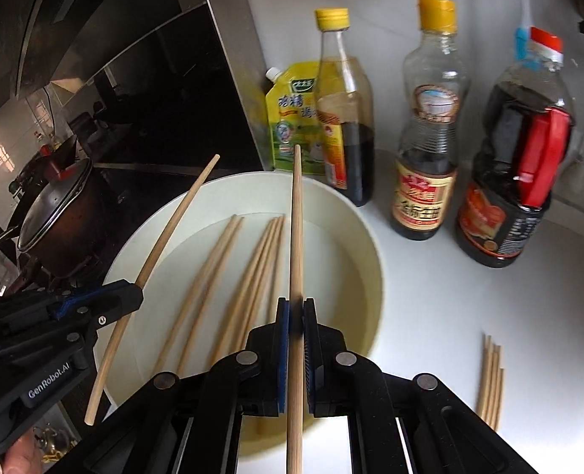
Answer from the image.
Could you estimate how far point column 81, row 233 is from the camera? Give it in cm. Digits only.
27.6
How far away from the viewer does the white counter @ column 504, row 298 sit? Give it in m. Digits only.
0.212
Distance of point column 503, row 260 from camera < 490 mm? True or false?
True
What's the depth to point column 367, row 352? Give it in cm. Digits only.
15.3
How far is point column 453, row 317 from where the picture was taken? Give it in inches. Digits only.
8.6
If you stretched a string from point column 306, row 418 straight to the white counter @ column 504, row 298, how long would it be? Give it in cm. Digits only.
24.7
